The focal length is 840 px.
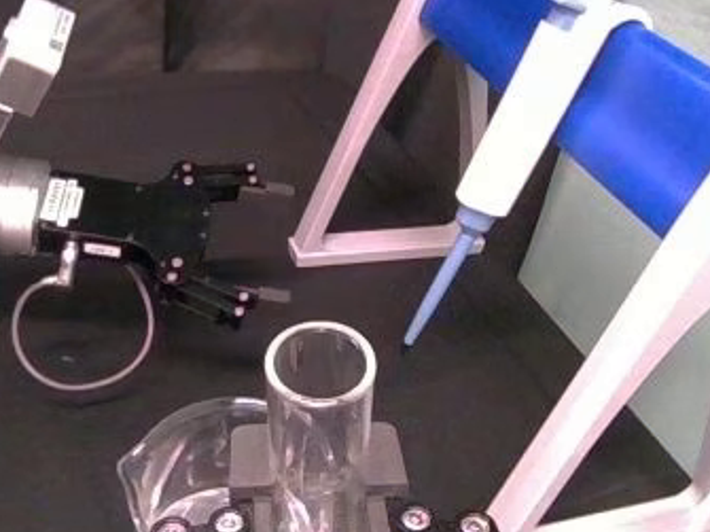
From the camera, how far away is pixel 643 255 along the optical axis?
959 millimetres

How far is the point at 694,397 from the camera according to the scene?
3.119 ft

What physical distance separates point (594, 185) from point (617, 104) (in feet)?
2.03

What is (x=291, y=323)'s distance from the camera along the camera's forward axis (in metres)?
0.60

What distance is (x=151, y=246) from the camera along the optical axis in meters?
0.47

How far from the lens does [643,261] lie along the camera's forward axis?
3.151 feet

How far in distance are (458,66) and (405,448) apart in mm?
270

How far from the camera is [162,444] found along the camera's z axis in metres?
0.35

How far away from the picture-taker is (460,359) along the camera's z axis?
609 millimetres

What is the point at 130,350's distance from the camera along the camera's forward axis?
0.54 meters

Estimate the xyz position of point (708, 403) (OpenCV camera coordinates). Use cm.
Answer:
(36.4, 14.0, 93.6)

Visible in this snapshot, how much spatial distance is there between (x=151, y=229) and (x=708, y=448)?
1.067ft

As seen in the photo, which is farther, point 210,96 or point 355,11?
point 355,11

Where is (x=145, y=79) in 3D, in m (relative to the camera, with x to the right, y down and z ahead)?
(-0.222, -0.198, 0.853)

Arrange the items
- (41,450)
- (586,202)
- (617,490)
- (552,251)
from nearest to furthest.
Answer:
(41,450)
(617,490)
(586,202)
(552,251)

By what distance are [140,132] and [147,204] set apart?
31.2 cm

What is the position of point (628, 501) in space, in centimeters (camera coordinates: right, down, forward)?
(16.0, 13.8, 53.4)

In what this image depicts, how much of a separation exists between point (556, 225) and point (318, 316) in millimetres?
551

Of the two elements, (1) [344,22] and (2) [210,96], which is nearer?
(2) [210,96]

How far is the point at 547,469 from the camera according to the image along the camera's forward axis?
421 mm

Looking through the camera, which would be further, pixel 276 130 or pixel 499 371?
pixel 276 130

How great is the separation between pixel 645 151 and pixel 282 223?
355 millimetres

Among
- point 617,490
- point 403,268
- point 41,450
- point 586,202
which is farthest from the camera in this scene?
point 586,202
